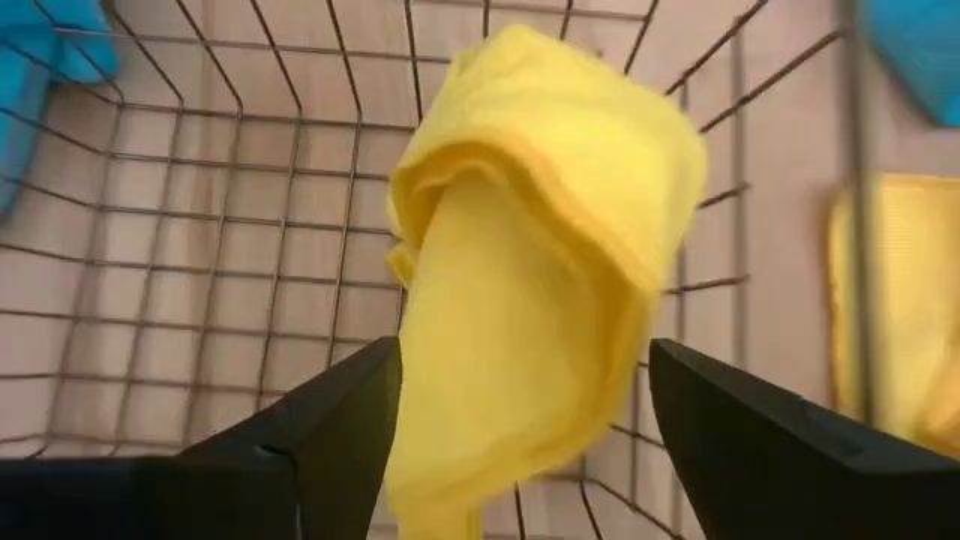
The range from the camera to the blue towel at (35, 45) is 21.1 cm.
From the hand's current position, the blue towel at (35, 45) is to the left.
Seen from the hand camera, aiming at the blue towel at (35, 45) calls for a shift up.
